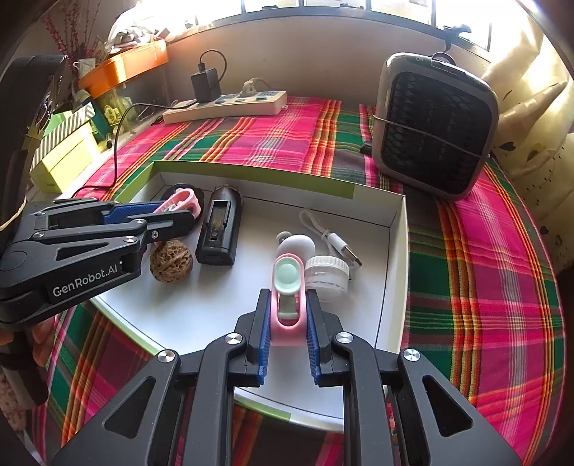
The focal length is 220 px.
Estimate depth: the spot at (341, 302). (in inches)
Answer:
Close to 5.2 inches.
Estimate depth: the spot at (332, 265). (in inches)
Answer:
Close to 4.7 inches.
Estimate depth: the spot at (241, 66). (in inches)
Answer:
Close to 15.7 inches.
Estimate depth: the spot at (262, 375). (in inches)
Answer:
Close to 2.6 inches.
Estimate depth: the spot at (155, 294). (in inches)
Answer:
Close to 5.5 inches.
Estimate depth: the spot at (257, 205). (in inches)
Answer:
Close to 7.3 inches.
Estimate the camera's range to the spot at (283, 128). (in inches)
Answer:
11.3 inches, roughly.
